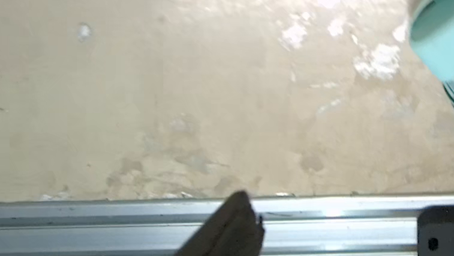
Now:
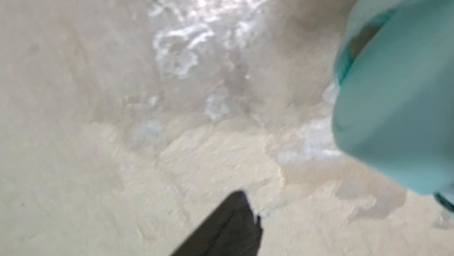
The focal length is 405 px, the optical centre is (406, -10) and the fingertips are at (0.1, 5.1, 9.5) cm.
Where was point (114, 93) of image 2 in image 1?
[287, 7]
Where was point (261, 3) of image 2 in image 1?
out of view
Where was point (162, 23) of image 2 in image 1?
out of view
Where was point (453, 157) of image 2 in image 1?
out of view
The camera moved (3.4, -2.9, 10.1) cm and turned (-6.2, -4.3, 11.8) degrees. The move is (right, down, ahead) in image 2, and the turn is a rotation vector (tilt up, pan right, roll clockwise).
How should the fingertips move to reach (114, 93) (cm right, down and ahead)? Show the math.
In image 1: (287, 7)
Lens distortion: small
With the camera's turn undone = (287, 7) rotated by (6.2, 4.3, -11.8) degrees = (321, -16)
Disparity in x = 321 - 114 = 207 px
Pixels from centre = 321 - 406 = -85 px
Depth = (focal length * move right - pixels from centre * move ahead) / disparity = (405 * 3.4 - (-85) * 10.1) / 207 = (1377 - (-858.5)) / 207 = 2235.5 / 207 = 10.8 cm
Right of the camera = (x - centre x) * depth / focal length = (114 - 406) * 10.8 / 405 = -7.8 cm
Down from the camera = (y - centre y) * depth / focal length = (93 - (-10)) * 10.8 / 405 = 2.7 cm
From the fingertips = (right, down, depth) - fingertips = (-7.8, 2.7, 10.8) - (0.1, 5.1, 9.5) = (-7.9, -2.4, 1.3) cm
Would closing now pinch that exact spot? no
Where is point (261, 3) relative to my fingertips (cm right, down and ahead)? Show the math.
In image 1: out of view, so can't triangulate
Depth ~ 9.5 cm
Right of the camera = (x - centre x) * depth / focal length = (261 - 406) * 9.5 / 405 = -3.4 cm
Down from the camera = (y - centre y) * depth / focal length = (3 - (-10)) * 9.5 / 405 = 0.3 cm
From the fingertips = (right, down, depth) - fingertips = (-3.4, 0.3, 9.5) - (0.1, 5.1, 9.5) = (-3.5, -4.8, 0.0) cm
Would closing now pinch that exact spot? no
